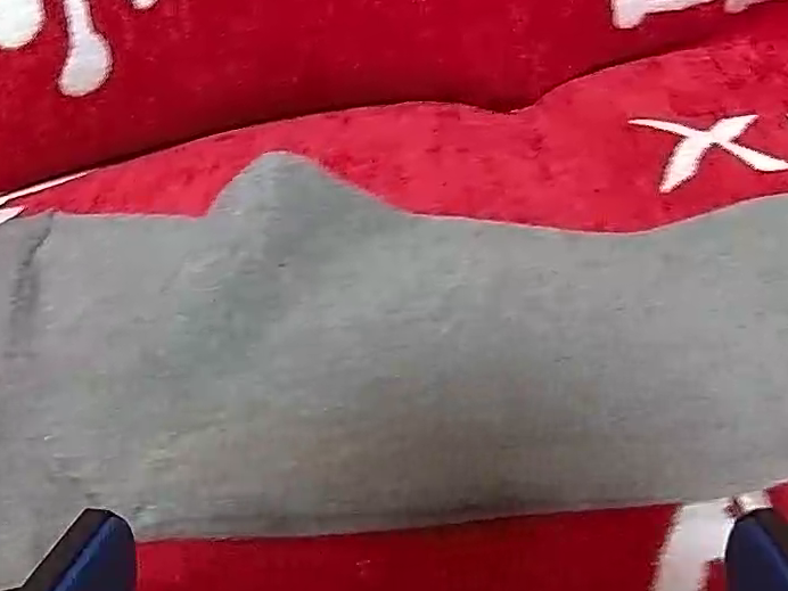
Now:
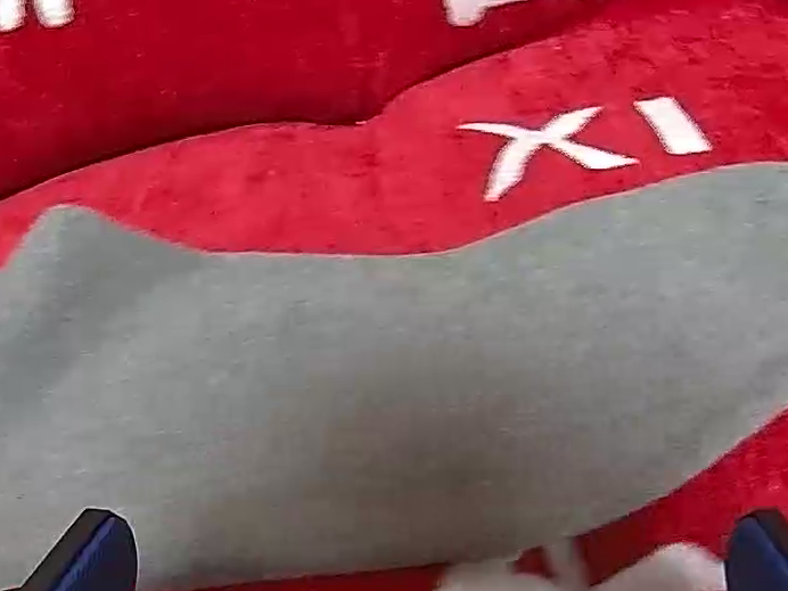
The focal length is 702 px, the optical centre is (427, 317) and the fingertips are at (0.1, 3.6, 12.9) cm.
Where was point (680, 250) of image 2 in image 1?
out of view
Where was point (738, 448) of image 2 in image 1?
out of view
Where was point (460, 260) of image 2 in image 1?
[654, 240]
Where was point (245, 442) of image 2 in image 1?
[466, 391]
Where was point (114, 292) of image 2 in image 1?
[330, 241]
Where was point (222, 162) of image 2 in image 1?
[399, 133]
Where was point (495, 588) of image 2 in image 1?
[722, 526]
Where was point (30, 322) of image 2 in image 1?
[249, 263]
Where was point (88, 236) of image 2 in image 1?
[304, 185]
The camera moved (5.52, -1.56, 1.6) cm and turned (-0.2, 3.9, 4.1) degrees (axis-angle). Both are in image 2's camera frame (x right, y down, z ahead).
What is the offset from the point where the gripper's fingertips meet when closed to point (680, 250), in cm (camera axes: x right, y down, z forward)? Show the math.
Same point in image 1: out of view, so can't triangulate
Depth ~ 22.3 cm
Right of the camera ~ 8.5 cm
Down from the camera ~ -2.3 cm
From the fingertips = (right, down, depth) - fingertips = (8.5, -2.3, 22.3) - (0.1, 3.6, 12.9) = (8.4, -5.9, 9.4) cm
Would the fingertips close on that exact spot? no
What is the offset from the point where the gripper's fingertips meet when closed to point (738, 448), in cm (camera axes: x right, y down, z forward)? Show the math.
Same point in image 1: out of view, so can't triangulate
Depth ~ 17.6 cm
Right of the camera ~ 8.5 cm
Down from the camera ~ 3.6 cm
From the fingertips = (right, down, depth) - fingertips = (8.5, 3.6, 17.6) - (0.1, 3.6, 12.9) = (8.4, 0.0, 4.7) cm
Would the fingertips close on that exact spot? no
